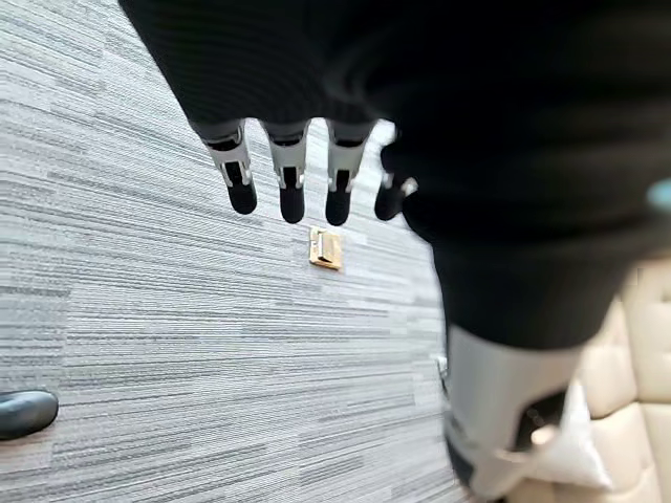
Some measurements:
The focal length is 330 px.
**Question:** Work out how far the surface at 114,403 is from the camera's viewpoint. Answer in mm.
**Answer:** Approximately 529 mm.

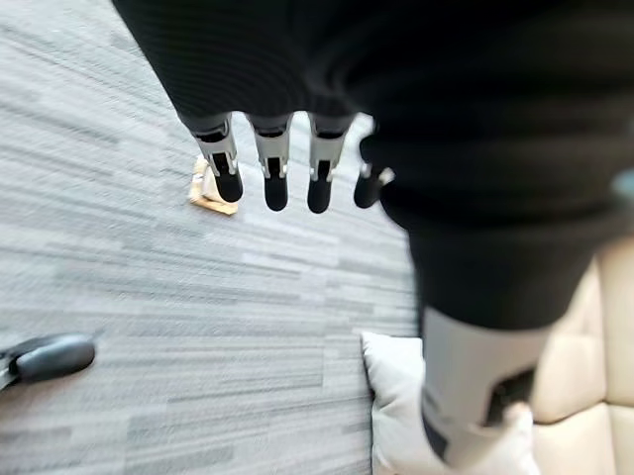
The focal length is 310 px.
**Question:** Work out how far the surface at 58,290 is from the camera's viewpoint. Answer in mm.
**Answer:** Approximately 493 mm.

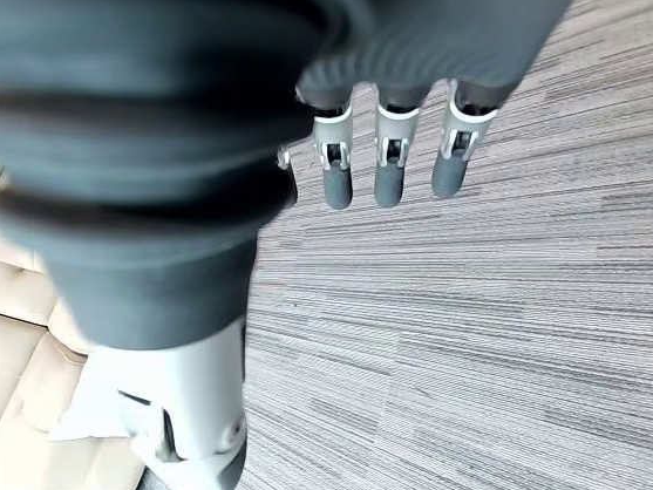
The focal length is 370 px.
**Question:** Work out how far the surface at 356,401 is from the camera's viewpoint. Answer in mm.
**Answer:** Approximately 766 mm.

